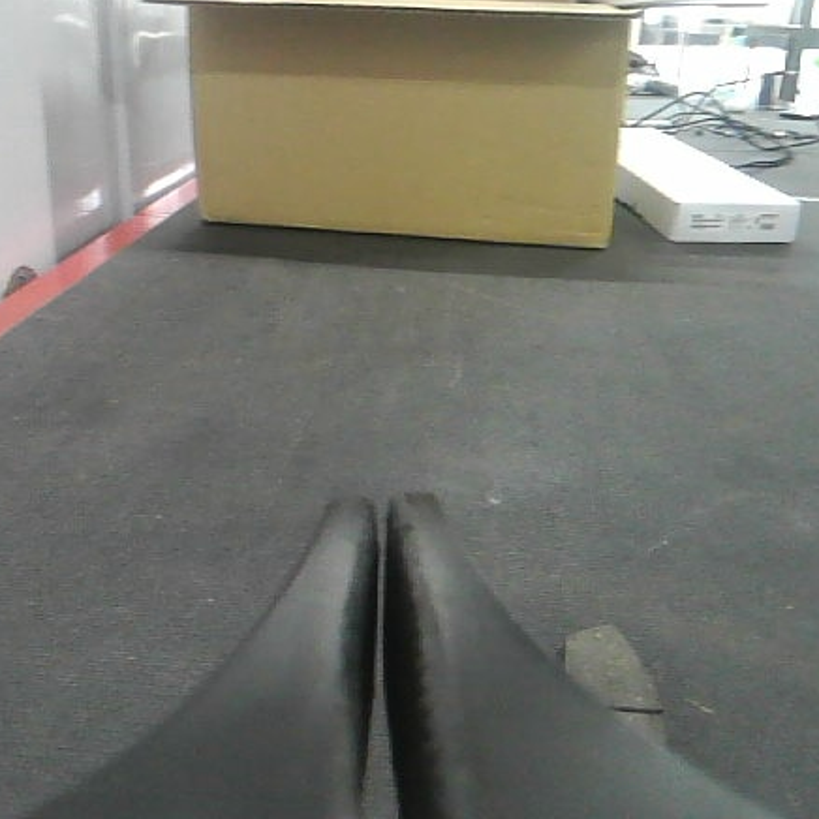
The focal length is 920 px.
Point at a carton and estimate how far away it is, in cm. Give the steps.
Position in the image: (372, 115)
Opposite edges: (193, 99), (617, 127)
Size in the image = √((617 − 193)² + (127 − 99)²) = 425 px
True size ≈ 44.0 cm
Depth = focal length × true size / size in the image = 920 × 44.0 / 425 = 95.2 cm
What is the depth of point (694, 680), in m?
0.367
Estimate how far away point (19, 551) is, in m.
0.440
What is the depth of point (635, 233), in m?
1.051
